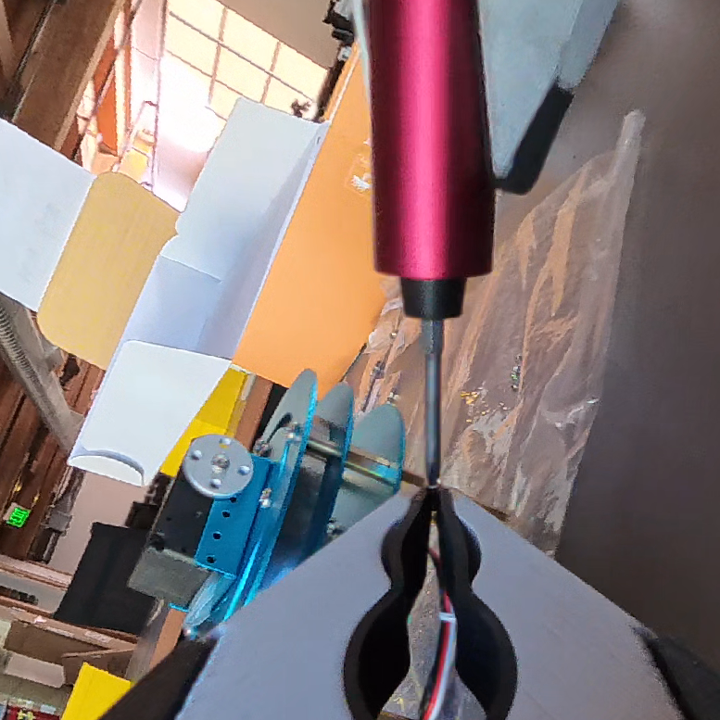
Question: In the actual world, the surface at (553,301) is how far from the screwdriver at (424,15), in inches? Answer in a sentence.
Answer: The actual distance between the surface at (553,301) and the screwdriver at (424,15) is close to 6.9 in.

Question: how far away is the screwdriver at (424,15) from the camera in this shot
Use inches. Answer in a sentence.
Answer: In this image, the depth of the screwdriver at (424,15) is roughly 4.7 in.

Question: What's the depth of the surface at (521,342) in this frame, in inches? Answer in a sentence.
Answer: The surface at (521,342) lies at roughly 11.5 in from the camera.

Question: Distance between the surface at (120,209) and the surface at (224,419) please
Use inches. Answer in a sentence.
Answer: In the real scene, the surface at (120,209) and the surface at (224,419) are separated by 18.0 in, point to point.

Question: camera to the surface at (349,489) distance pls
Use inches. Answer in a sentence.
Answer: The image puts the surface at (349,489) at a depth of 8.1 in.

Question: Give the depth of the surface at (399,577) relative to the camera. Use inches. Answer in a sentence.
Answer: The camera sees the surface at (399,577) at a depth of 4.1 in.

